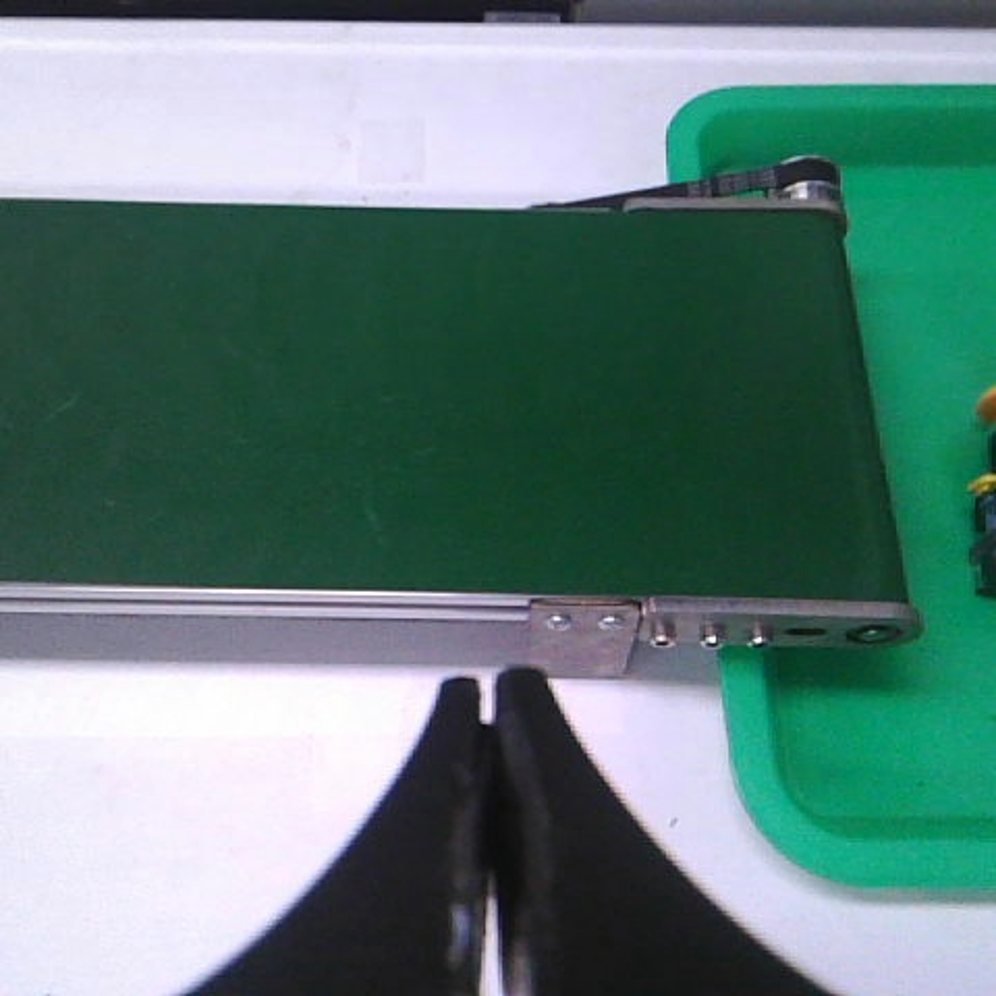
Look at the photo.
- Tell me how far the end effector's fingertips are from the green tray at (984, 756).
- The distance separating the green tray at (984, 756) from the fingertips is 28.3 cm.
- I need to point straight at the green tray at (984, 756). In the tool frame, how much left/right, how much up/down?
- To line the gripper up with the green tray at (984, 756) in its own frame, it should move 15.9 cm to the right and 13.7 cm down.
